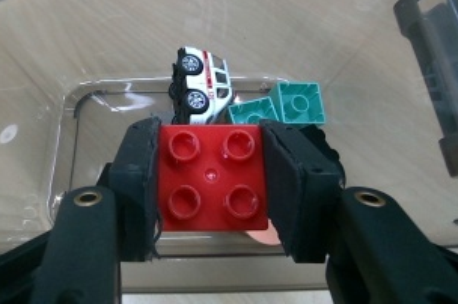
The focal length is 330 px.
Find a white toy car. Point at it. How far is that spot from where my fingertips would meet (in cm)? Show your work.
Where the fingertips would meet: at (207, 142), depth ≈ 11.2 cm
White toy car: at (201, 91), depth ≈ 21.4 cm
Ahead = object depth − fingertip depth = 21.4 − 11.2 = 10.2 cm
Right of the fingertips ≈ 0.4 cm
Down from the fingertips ≈ -2.8 cm
Straight-line distance = √(ahead² + right² + down²) = √(10.2² + 0.4² + (-2.8)²) = 10.6 cm
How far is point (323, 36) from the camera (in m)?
0.289
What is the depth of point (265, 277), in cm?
21.3
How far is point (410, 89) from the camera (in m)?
0.269
